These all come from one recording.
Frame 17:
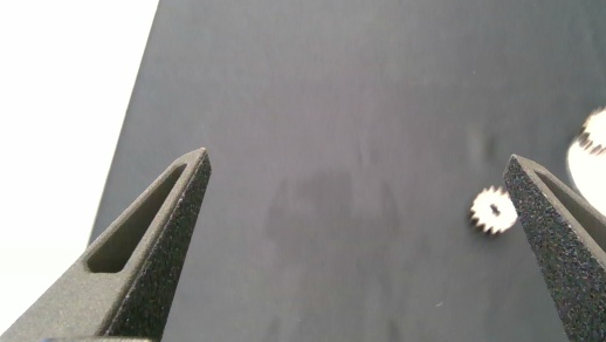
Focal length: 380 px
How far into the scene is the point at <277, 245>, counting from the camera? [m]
0.387 metres
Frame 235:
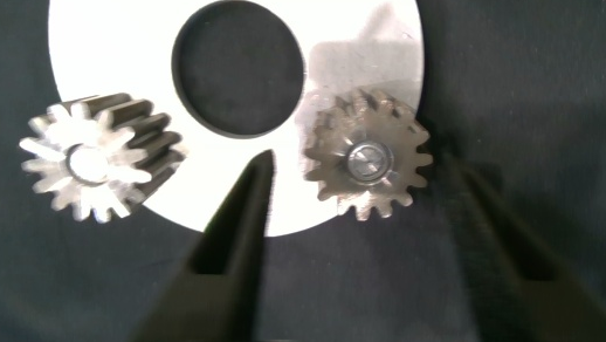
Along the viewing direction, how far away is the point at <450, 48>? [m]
0.145 metres
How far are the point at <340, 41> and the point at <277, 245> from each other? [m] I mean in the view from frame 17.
0.283 metres
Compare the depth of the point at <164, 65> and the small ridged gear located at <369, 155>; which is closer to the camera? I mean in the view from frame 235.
the small ridged gear located at <369, 155>
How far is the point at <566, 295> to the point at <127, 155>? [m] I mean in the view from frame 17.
0.448 metres
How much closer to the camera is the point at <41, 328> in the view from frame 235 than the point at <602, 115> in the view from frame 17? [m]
0.209 metres
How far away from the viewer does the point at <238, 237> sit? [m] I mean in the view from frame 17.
0.395 metres
